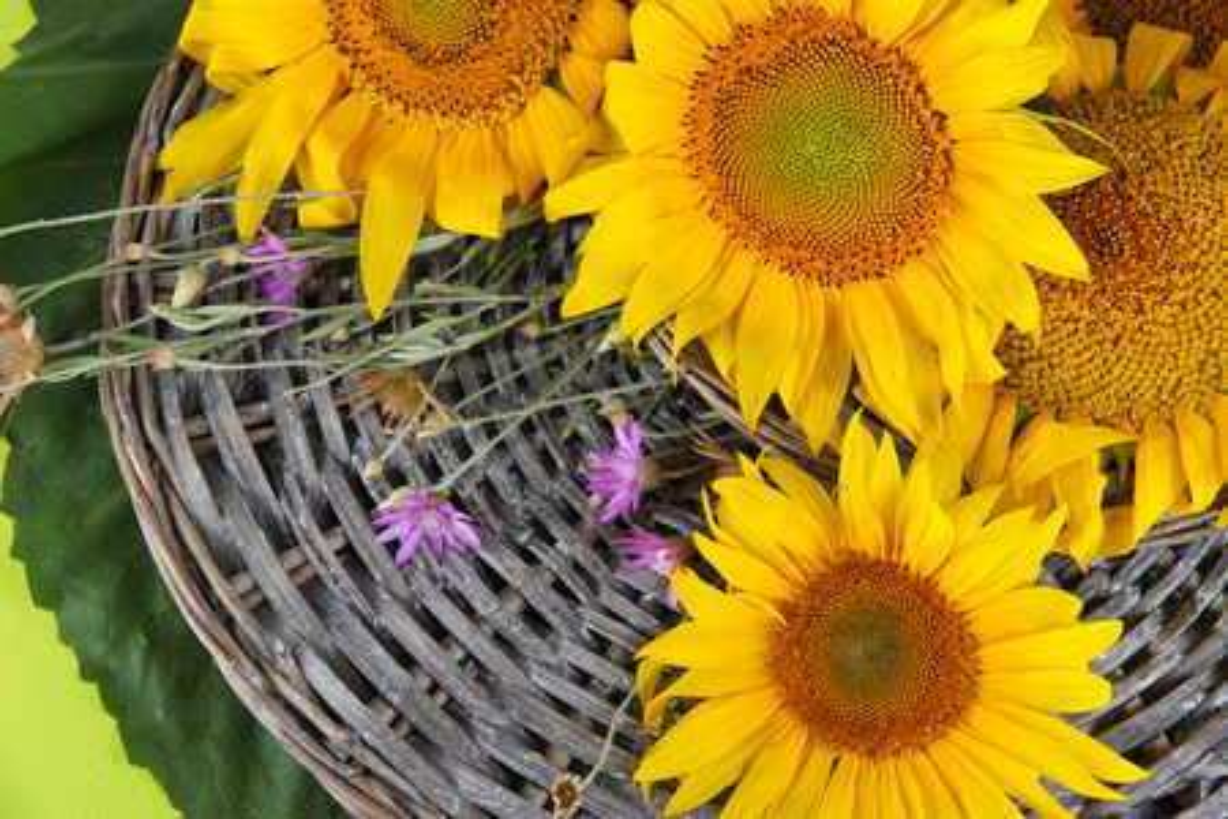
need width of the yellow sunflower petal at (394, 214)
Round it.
2 cm

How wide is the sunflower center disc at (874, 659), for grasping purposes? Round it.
6 cm

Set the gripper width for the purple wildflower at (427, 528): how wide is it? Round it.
3 cm

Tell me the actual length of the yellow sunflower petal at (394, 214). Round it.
6 cm

